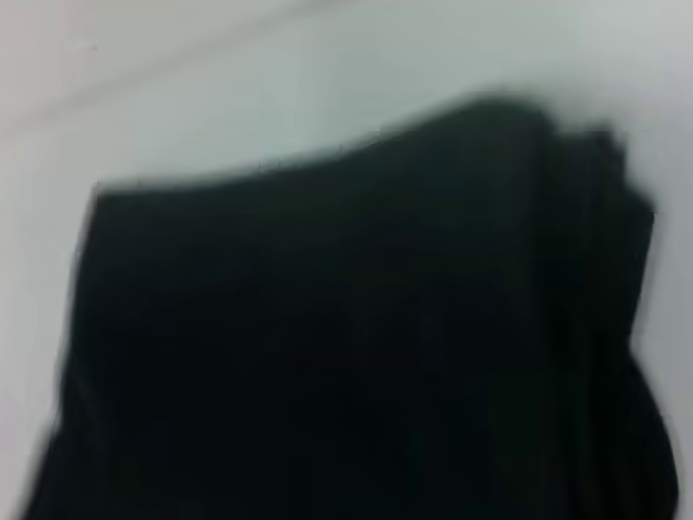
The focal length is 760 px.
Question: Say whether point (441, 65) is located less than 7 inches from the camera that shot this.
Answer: no

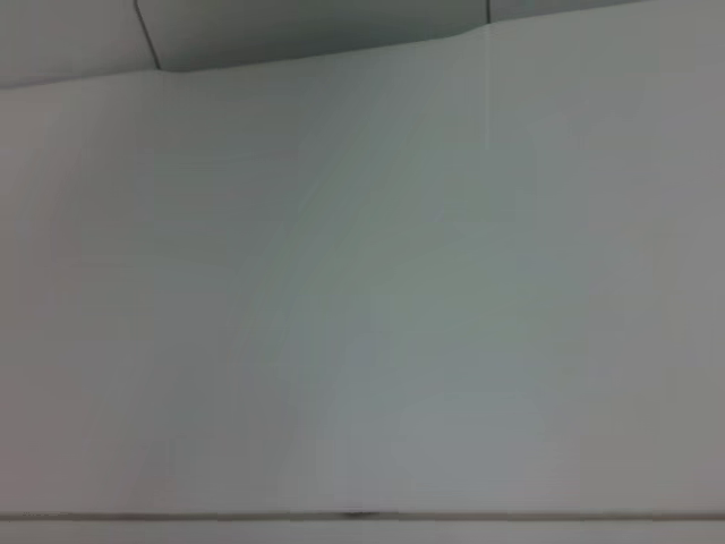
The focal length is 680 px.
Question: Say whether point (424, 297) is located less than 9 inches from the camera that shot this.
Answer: no

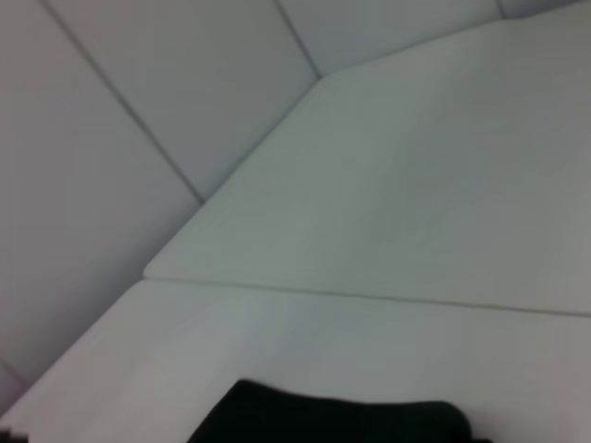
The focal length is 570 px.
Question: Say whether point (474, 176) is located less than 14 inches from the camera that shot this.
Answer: no

